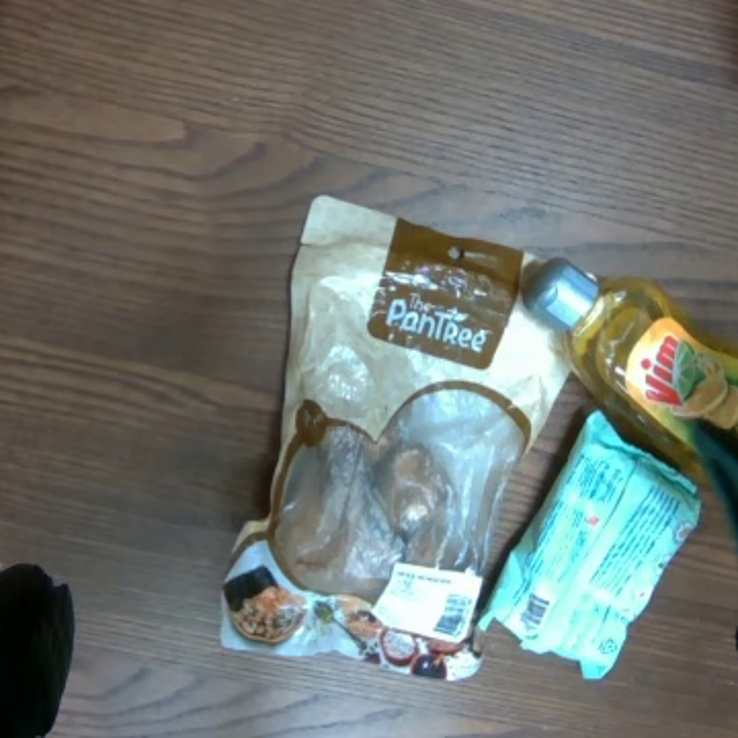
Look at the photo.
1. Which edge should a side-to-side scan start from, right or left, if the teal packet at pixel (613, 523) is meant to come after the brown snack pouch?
left
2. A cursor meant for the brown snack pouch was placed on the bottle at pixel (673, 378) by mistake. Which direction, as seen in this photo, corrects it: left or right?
left
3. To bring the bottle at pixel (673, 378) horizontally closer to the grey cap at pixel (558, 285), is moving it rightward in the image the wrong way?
yes
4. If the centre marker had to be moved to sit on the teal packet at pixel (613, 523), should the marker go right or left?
right
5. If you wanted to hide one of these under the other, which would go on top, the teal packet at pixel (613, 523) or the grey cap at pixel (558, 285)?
the teal packet
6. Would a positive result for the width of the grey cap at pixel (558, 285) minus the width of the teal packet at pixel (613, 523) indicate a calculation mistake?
yes
